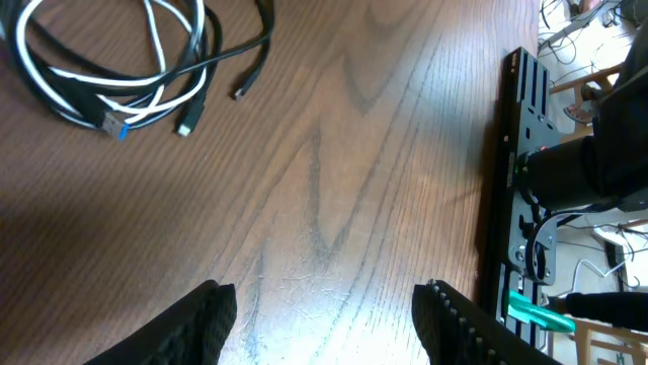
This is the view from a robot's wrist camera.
**Would shifting the gripper to the left, as the camera sees it, shrink its sideways misalignment with the coil at (152, 96)?**
Yes.

**Relative to the coil at (152, 96), is the camera's pointing error a rightward one?**
Yes.

